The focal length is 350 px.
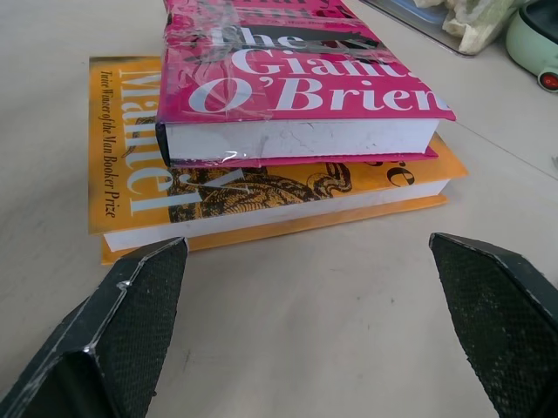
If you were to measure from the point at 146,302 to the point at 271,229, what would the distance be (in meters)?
0.14

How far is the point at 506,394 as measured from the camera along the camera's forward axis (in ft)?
0.22

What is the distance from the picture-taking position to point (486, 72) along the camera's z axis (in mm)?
376

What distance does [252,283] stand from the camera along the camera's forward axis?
0.19m

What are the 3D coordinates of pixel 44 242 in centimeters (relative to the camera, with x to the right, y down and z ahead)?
(-12.8, 1.8, 18.9)

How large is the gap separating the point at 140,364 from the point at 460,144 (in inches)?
11.99

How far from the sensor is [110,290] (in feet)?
0.22

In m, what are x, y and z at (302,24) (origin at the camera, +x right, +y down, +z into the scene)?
(0.021, -0.134, 0.244)

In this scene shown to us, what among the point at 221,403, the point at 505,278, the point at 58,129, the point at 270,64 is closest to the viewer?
the point at 505,278

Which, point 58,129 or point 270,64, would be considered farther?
point 58,129

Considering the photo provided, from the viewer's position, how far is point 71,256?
186mm

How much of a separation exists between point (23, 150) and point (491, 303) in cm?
26.8

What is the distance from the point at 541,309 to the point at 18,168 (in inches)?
10.42

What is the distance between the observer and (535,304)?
6.1 centimetres

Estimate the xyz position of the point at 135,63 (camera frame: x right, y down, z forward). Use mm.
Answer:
(-104, -111, 255)

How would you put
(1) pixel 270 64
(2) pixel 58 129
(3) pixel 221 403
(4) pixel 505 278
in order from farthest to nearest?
(2) pixel 58 129 → (1) pixel 270 64 → (3) pixel 221 403 → (4) pixel 505 278

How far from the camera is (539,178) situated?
0.28 meters

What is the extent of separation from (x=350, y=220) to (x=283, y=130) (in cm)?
8.4

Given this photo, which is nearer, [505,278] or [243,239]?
[505,278]

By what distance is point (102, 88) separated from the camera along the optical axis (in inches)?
9.21

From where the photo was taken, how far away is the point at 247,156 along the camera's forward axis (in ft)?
0.59

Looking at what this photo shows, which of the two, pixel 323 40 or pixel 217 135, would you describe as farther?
pixel 323 40

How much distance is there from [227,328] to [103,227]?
81mm
